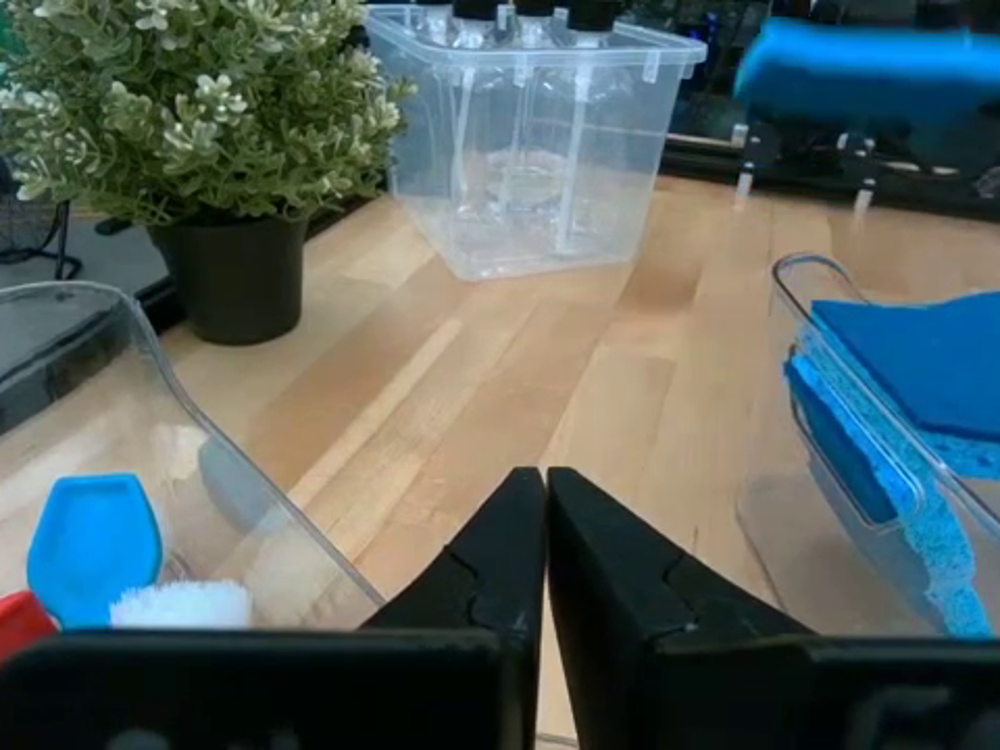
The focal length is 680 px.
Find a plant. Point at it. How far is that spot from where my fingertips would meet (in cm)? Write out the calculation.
Where the fingertips would meet: pixel (546, 501), depth ~ 11.0 cm
Plant: pixel (201, 111), depth ~ 27.1 cm
Ahead = object depth - fingertip depth = 27.1 - 11.0 = 16.1 cm
Right of the fingertips ~ -12.4 cm
Down from the fingertips ~ -12.9 cm
Straight-line distance = sqrt(ahead**2 + right**2 + down**2) = sqrt(16.1**2 + (-12.4)**2 + (-12.9)**2) = 24.1 cm
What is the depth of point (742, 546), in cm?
27.9
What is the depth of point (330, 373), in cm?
37.0
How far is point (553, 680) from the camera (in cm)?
22.6
